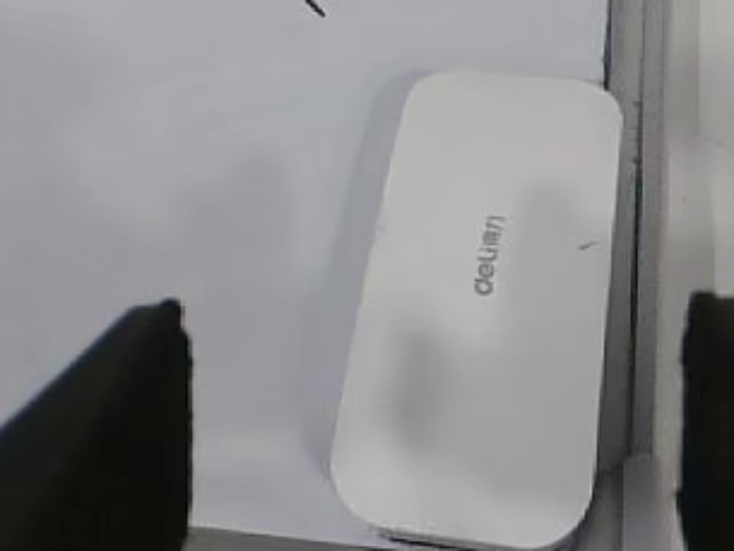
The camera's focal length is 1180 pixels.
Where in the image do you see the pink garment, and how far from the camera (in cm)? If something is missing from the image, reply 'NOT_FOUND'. NOT_FOUND
